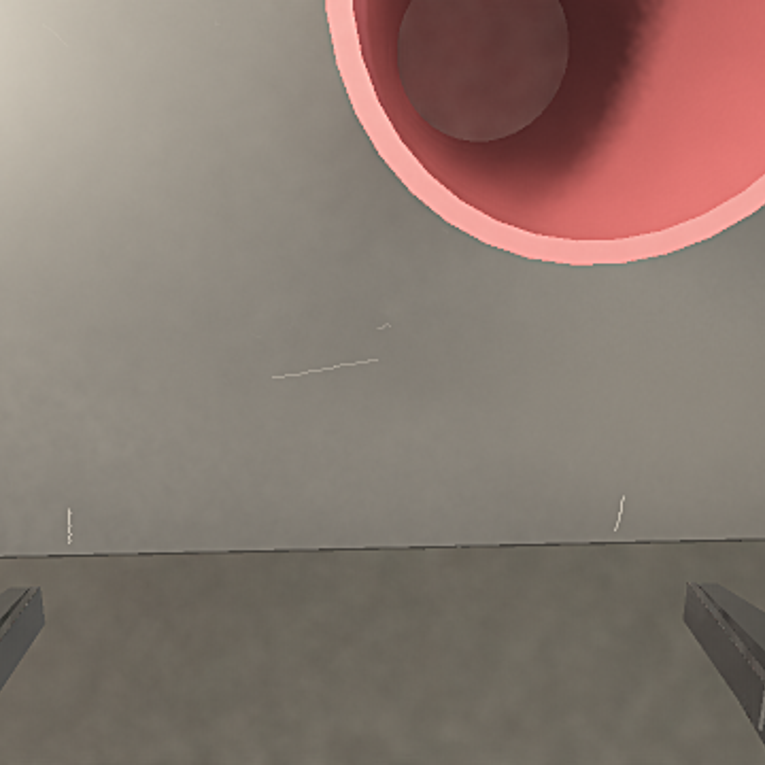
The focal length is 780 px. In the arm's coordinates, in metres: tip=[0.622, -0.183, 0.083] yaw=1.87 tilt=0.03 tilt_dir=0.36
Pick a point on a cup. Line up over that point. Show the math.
Cup: at (604, 111)
Spot straight below the gripper: (360, 386)
Offset right in the image ≈ 0.047 m
Offset up in the image ≈ 0.069 m
Image right, in the arm's axes = (cos(yaw), sin(yaw)) = (cos(1.87), sin(1.87)) = (-0.295, 0.956)
Image up, in the arm's axes = (-sin(yaw), cos(yaw)) = (-0.956, -0.295)
Move = offset right · image right + offset up · image up = 0.047 · (-0.295, 0.956) + 0.069 · (-0.956, -0.295) = (-0.080, 0.025) m
Target = tip + move = (0.622, -0.183) + (-0.080, 0.025) = (0.542, -0.158) m
Length of the move = √((-0.080)² + 0.025²) = 0.084 m
Lined up already (within 0.02 m)? 0.084 ≥ 0.02, so no
